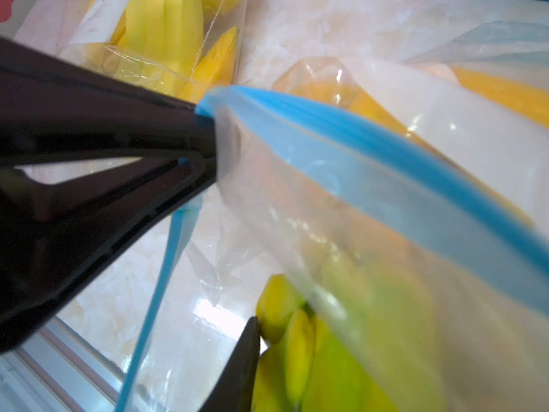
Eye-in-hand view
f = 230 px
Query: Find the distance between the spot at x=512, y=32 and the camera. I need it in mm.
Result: 188 mm
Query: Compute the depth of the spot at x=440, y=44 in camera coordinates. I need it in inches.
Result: 8.1 in
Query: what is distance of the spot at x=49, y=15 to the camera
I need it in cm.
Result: 43.0 cm
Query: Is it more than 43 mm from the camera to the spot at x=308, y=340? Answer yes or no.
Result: Yes
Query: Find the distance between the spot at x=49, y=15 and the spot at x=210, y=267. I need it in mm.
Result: 556 mm
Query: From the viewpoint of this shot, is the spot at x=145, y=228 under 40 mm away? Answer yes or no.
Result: No
